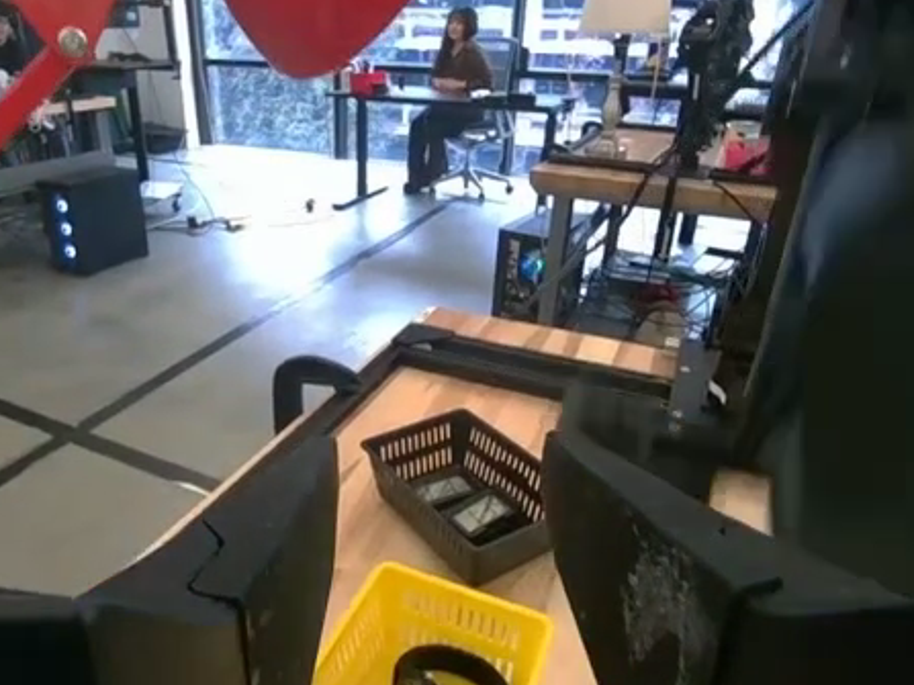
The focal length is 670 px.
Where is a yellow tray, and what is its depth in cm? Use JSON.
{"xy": [412, 612], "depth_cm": 42.1}
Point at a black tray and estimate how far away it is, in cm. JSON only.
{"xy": [452, 440], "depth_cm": 60.7}
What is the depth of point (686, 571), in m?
0.066
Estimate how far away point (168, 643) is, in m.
0.042
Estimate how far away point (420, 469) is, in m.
0.595
